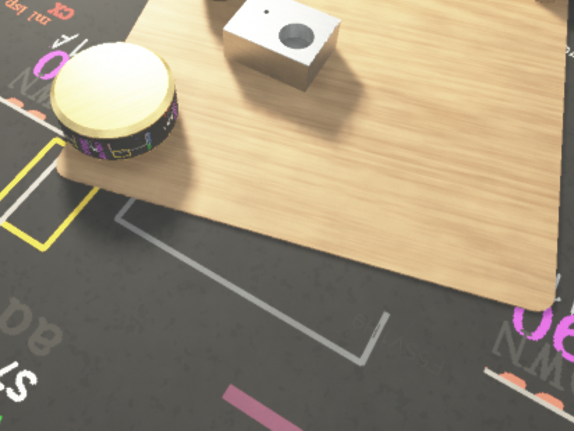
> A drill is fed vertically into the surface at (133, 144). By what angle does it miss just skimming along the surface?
about 0 degrees
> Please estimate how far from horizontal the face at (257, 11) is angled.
about 1 degree
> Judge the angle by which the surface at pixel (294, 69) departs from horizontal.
about 89 degrees
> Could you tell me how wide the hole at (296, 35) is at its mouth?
about 0.03 m
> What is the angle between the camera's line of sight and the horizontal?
about 62 degrees
